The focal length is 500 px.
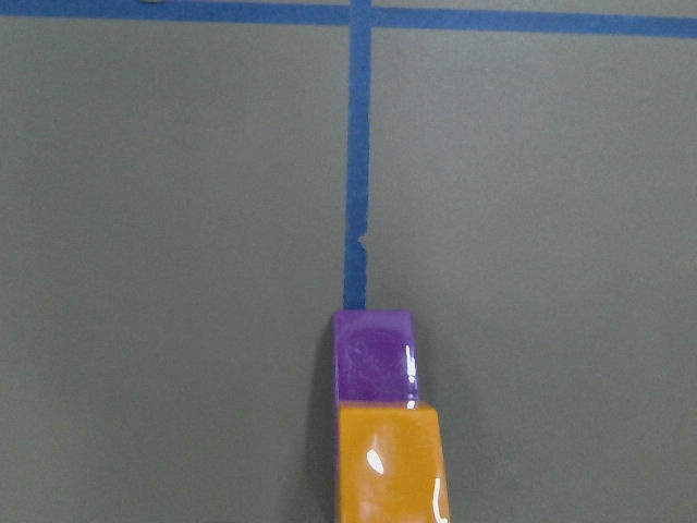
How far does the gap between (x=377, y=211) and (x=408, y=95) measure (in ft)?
0.182

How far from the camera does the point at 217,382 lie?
21.1 cm

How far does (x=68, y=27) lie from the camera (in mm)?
226

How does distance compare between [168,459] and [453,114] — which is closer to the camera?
[168,459]

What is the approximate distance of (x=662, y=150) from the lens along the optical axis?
0.229m

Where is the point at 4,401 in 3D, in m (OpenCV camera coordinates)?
(-0.143, 0.059, 0.207)

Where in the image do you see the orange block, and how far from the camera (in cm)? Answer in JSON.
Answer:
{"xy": [391, 462], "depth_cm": 15.2}

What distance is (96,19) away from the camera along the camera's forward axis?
0.227 metres

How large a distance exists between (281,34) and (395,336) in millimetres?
145

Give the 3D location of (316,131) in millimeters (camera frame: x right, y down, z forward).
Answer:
(-15, -57, 224)

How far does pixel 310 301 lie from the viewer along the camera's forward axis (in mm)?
216

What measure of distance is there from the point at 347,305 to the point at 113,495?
0.123m

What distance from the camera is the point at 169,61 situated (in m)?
0.226

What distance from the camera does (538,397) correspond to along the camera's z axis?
215 mm

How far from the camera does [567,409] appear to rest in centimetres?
21.5

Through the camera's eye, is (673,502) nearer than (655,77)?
Yes

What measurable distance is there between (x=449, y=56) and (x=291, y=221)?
0.105 metres
